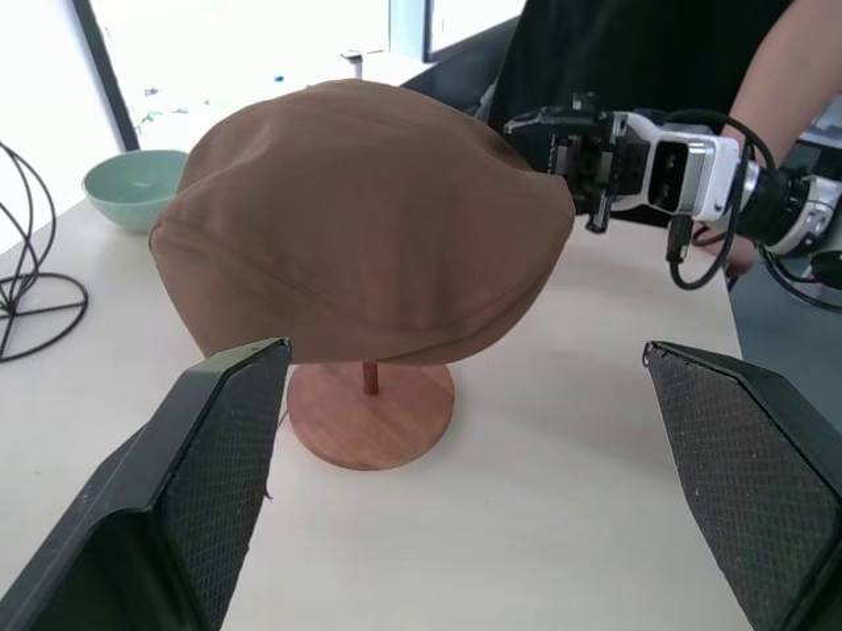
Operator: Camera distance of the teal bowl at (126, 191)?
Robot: 654 mm.
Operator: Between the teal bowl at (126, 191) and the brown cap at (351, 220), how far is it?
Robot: 546 mm.
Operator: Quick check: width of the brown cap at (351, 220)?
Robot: 204 mm.
